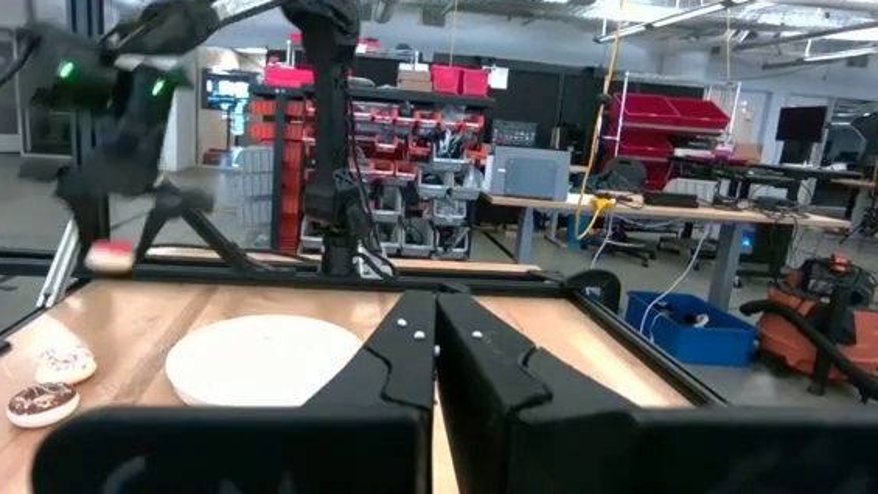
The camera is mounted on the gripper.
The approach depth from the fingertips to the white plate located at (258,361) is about 33.5 centimeters.
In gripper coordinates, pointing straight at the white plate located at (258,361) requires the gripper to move down.
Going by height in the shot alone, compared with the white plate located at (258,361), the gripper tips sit higher.
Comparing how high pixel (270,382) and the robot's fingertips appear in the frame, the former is lower.
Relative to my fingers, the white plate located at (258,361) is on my left.
